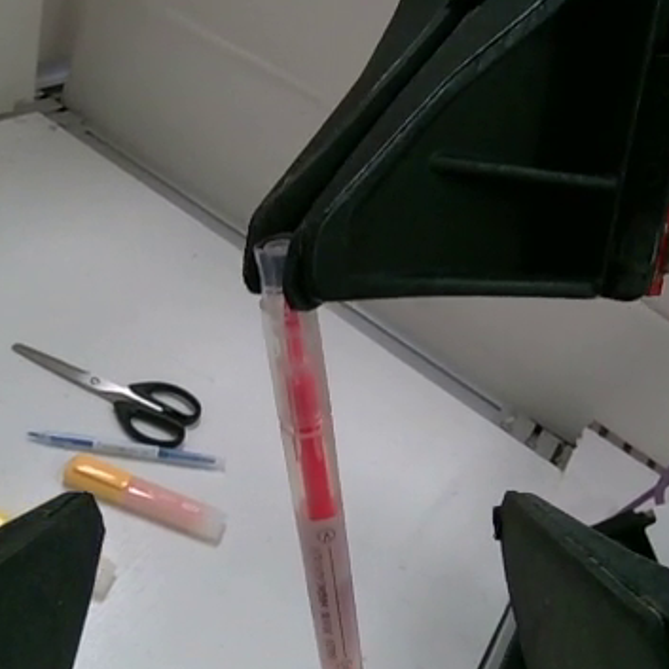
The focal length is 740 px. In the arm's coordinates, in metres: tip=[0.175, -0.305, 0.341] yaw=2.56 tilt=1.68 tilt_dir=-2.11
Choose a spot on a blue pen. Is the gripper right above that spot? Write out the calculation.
Blue pen: at (67, 442)
Going straight down, the gripper lands at: (298, 506)
Error right in the picture ≈ -0.084 m
Error up in the picture ≈ 0.284 m
Picture right, in the arm's axes = (cos(yaw), sin(yaw)) = (cos(2.56), sin(2.56)) = (-0.836, 0.549)
Picture up, in the arm's axes = (-sin(yaw), cos(yaw)) = (-0.549, -0.836)
Move = error right × picture right + error up × picture up = -0.084 × (-0.836, 0.549) + 0.284 × (-0.549, -0.836) = (-0.086, -0.284) m
Goal = tip + move = (0.175, -0.305) + (-0.086, -0.284) = (0.089, -0.589) m
Length of the move = √((-0.086)² + (-0.284)²) = 0.297 m
Lined up (within 0.02 m)? 0.297 ≥ 0.02, so no
